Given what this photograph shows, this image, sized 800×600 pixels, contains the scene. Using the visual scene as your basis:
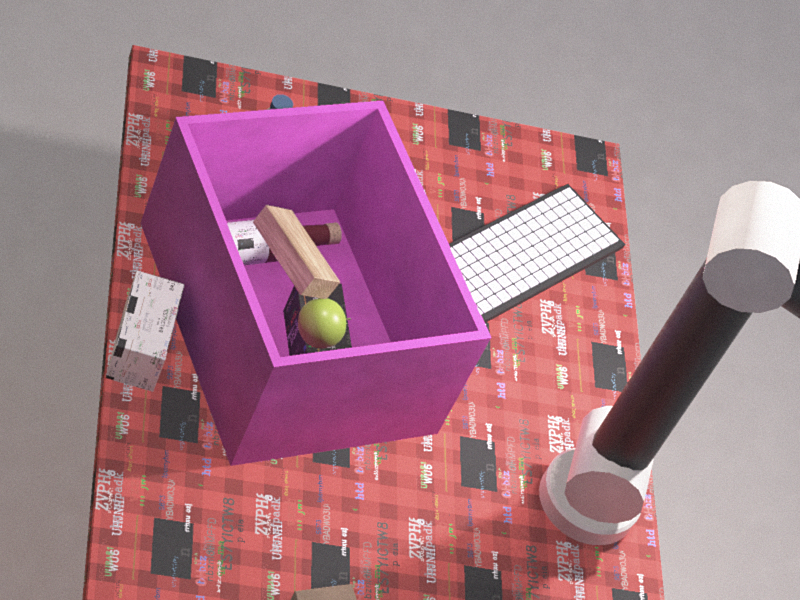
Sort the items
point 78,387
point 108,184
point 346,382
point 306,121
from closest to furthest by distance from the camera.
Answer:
point 346,382 < point 306,121 < point 78,387 < point 108,184

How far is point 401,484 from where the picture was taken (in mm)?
2964

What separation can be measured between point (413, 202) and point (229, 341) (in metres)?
0.325

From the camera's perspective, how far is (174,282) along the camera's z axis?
296.2 cm

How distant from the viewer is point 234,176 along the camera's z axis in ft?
10.067

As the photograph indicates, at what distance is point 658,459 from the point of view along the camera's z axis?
13.839 ft

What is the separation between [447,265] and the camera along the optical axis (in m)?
2.927

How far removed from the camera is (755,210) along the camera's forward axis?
102.08 inches

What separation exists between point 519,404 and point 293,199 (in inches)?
16.75

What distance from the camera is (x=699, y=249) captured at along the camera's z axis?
4.588 meters

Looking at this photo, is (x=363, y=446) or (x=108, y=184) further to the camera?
(x=108, y=184)

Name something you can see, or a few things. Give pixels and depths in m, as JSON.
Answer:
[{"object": "box", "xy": [145, 331], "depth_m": 2.899}, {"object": "keyboard", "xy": [532, 250], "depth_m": 3.267}]

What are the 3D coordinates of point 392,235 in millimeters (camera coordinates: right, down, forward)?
(-10, -87, 3061)

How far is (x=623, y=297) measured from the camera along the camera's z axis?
3288 mm

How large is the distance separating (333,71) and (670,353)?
1971mm

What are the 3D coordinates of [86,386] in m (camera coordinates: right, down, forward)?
(-0.543, 0.150, 3.931)

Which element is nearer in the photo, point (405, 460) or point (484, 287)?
point (405, 460)

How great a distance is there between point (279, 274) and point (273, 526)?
408mm
